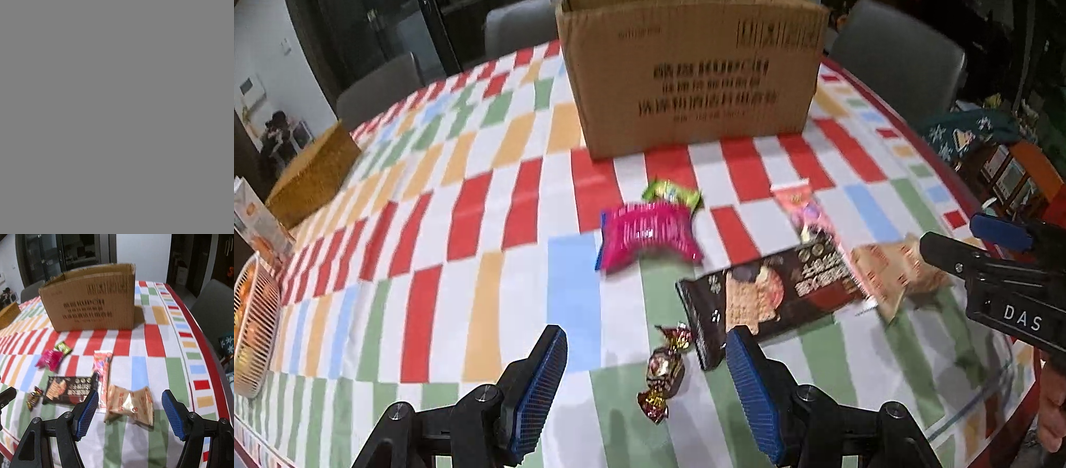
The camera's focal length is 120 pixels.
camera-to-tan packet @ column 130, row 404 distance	14.5 centimetres.
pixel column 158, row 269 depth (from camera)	107.3 centimetres.
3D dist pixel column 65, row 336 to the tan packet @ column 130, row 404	26.2 centimetres.
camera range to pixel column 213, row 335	49.9 centimetres.
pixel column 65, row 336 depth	31.4 centimetres.
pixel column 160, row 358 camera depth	23.7 centimetres.
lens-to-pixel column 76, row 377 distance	20.0 centimetres.
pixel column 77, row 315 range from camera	27.6 centimetres.
